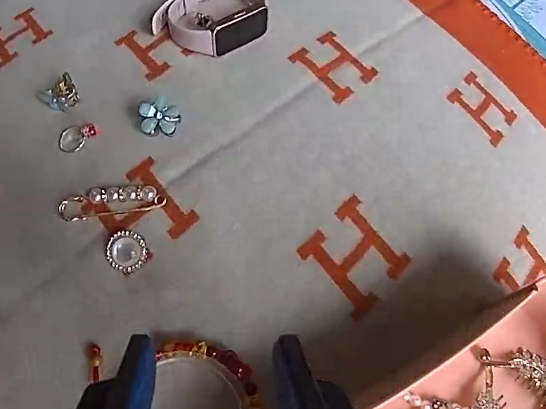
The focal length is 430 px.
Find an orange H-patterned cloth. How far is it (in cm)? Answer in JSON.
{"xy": [385, 165], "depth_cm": 21.8}
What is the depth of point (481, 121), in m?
0.231
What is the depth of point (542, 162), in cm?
22.1
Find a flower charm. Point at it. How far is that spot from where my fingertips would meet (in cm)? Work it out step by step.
Where the fingertips would meet: pixel (216, 353), depth: about 12.9 cm
Flower charm: pixel (159, 114), depth: about 21.4 cm
Forward = object depth - fingertip depth = 21.4 - 12.9 = 8.5 cm
Right of the fingertips: about -2.9 cm
Down from the fingertips: about -9.9 cm
Total distance = sqrt(forward^2 + right^2 + down^2) = sqrt(8.5^2 + (-2.9)^2 + (-9.9)^2) = 13.4 cm
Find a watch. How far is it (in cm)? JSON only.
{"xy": [209, 3], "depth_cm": 26.5}
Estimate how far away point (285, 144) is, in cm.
22.2
